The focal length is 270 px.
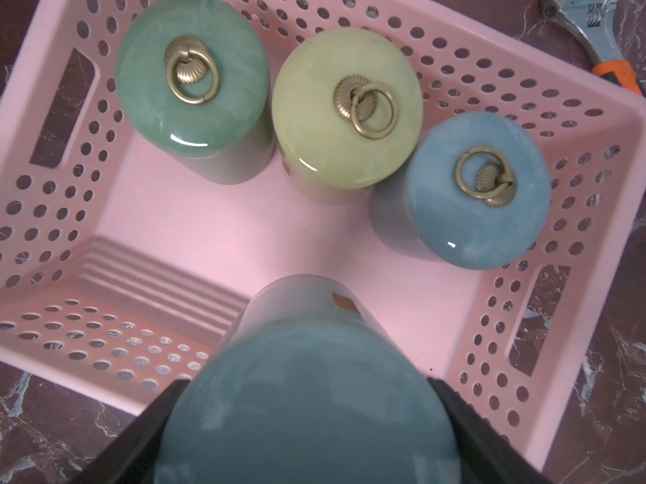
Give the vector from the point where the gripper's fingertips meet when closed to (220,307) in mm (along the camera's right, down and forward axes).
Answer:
(-80, 2, 126)

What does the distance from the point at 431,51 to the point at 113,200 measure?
0.838 feet

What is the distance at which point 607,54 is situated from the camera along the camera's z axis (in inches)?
9.59

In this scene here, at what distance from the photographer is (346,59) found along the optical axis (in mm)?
136

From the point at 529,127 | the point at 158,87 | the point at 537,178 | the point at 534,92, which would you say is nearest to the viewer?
the point at 158,87

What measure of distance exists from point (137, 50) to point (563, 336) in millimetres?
272

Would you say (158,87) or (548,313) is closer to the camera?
(158,87)

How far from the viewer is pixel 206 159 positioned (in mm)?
144

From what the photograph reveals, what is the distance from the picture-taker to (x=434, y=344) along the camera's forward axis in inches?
9.44

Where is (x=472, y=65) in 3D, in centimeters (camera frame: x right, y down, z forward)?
(9.2, -10.3, 17.5)

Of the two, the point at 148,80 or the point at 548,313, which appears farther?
the point at 548,313

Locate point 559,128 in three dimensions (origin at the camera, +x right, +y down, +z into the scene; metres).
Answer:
(0.163, -0.074, 0.199)

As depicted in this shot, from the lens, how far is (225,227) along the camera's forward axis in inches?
8.70

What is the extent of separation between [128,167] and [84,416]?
19.6cm

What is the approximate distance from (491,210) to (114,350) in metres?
0.23

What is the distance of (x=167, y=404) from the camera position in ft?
0.26

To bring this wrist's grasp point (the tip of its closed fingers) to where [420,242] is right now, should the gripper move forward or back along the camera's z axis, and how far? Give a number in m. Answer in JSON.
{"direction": "forward", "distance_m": 0.060}

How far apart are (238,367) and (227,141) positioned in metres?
0.11

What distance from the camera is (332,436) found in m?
0.07

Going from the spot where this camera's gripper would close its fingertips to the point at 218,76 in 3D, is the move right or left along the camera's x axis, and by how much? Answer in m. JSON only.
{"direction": "left", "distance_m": 0.045}

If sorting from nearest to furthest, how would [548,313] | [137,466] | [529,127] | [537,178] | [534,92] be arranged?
1. [137,466]
2. [537,178]
3. [534,92]
4. [529,127]
5. [548,313]

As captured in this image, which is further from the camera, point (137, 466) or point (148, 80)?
point (148, 80)

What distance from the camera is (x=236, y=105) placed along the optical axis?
135 mm

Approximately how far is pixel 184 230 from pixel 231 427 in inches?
7.35

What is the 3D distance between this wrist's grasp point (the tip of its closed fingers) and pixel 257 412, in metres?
0.04

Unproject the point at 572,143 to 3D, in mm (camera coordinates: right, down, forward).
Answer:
(174, -64, 202)

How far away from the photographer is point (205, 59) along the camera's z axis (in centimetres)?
12.4
